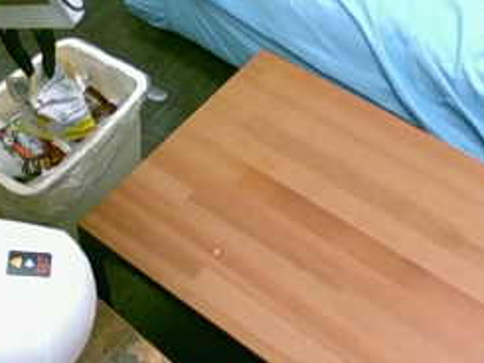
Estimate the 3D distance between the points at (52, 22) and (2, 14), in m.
0.080
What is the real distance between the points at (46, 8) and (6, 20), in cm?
7.7
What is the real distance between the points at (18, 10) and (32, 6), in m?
0.026
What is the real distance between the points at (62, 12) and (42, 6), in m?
0.031
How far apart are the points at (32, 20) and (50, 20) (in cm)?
3.0
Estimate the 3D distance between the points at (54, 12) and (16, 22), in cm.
7.1
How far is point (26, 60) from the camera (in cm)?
117.4
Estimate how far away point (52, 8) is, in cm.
108.4
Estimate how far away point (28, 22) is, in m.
1.114
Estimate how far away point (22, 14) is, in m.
1.108
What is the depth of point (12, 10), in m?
1.110
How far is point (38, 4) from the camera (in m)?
1.088
